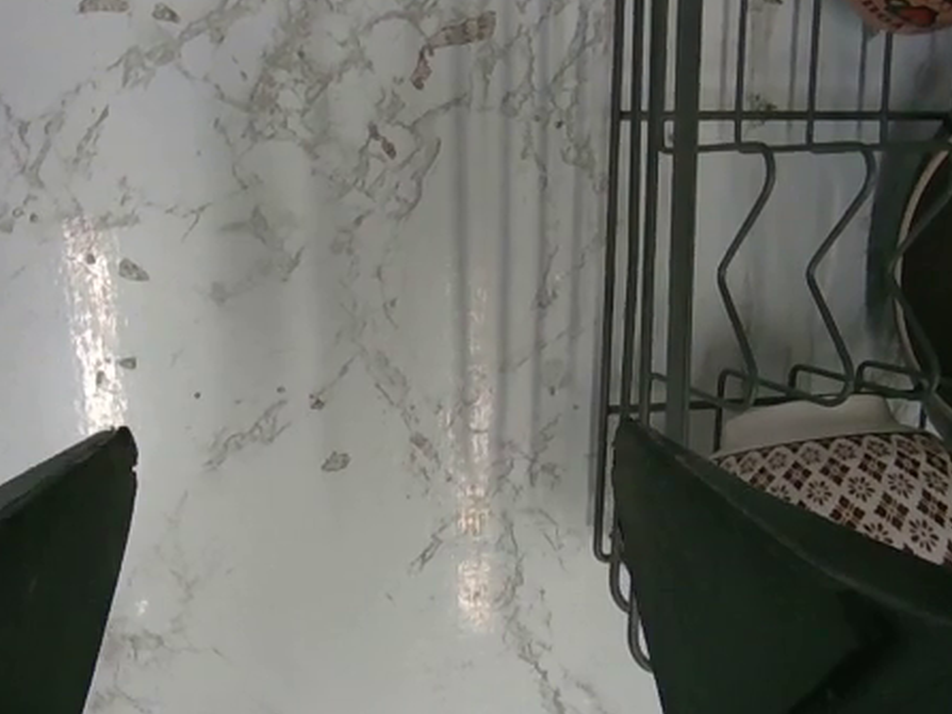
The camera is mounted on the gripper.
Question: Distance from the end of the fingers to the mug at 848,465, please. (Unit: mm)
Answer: 171

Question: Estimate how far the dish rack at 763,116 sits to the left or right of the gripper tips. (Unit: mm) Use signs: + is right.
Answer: 152

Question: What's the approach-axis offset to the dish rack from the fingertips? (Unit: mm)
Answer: 193

